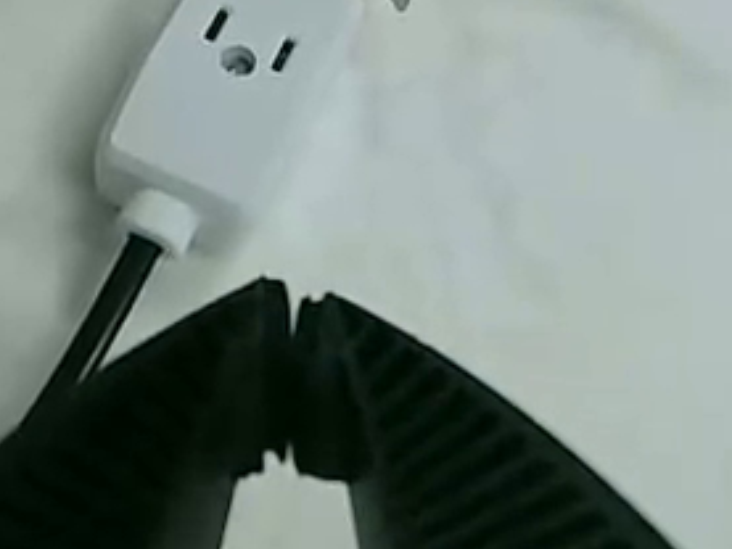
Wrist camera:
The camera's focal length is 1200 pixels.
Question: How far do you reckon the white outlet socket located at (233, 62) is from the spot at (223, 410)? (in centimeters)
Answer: 9.0 centimeters

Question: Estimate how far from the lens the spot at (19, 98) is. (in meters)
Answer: 0.197 meters

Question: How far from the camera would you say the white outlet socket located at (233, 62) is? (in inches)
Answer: 7.5 inches

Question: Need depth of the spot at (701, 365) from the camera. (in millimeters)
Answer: 212 millimeters

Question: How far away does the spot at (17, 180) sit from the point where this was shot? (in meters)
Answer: 0.192 meters

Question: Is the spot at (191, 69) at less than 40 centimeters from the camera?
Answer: yes

